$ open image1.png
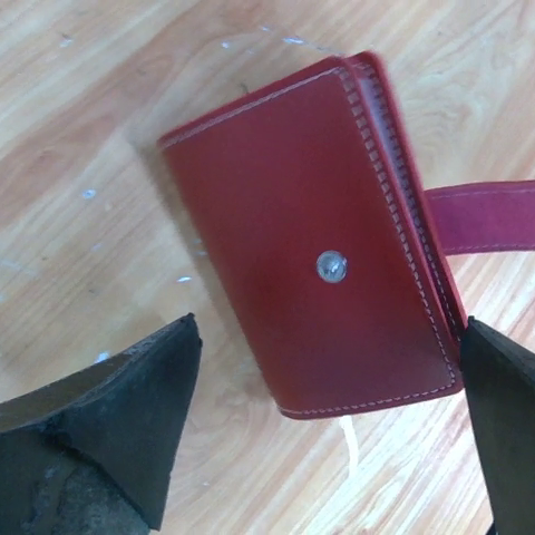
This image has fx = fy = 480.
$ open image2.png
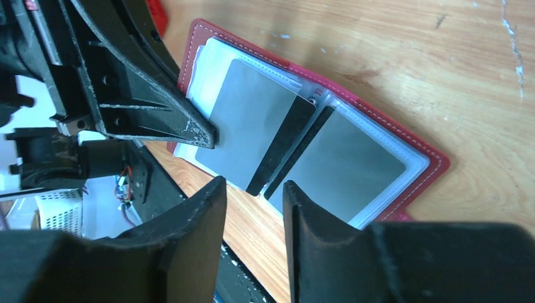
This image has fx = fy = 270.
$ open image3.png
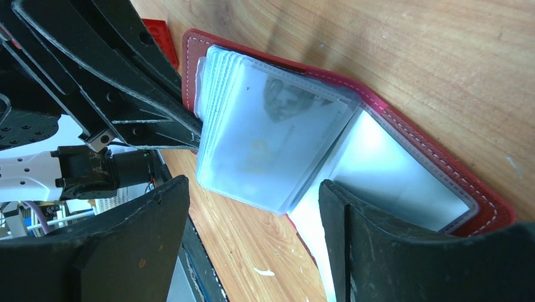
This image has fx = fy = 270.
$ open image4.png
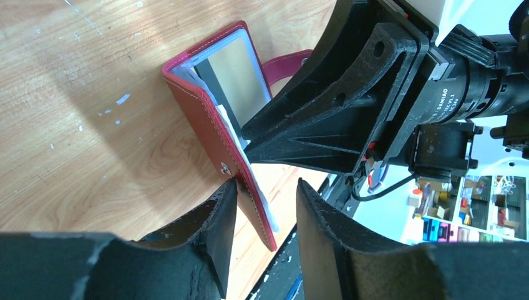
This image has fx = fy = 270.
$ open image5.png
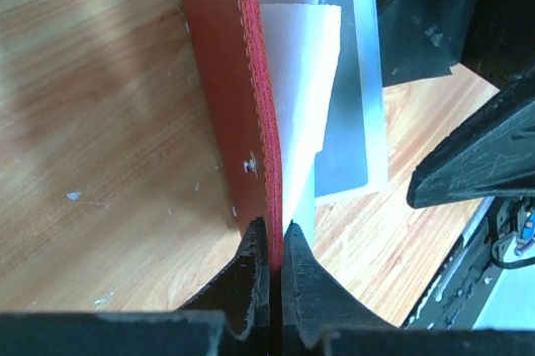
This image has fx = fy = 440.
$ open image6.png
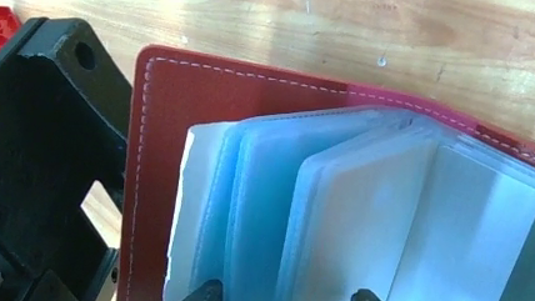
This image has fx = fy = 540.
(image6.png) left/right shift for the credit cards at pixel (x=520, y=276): right 6.2 cm
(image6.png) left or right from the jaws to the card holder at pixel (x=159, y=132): left
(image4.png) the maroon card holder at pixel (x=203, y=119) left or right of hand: left
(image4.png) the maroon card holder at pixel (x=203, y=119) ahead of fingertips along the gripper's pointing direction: 2.8 cm
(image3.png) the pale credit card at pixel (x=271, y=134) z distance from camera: 13.1 cm
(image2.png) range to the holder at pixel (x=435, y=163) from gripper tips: 9.6 cm
